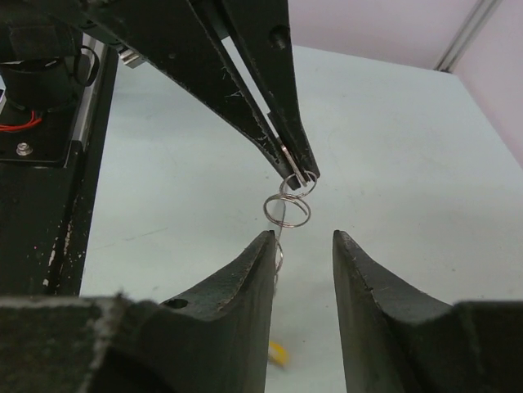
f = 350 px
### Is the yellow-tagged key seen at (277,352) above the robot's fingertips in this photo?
nope

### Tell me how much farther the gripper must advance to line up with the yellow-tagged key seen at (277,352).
17 millimetres

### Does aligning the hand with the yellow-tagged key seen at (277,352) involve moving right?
nope

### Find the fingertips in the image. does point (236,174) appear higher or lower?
higher

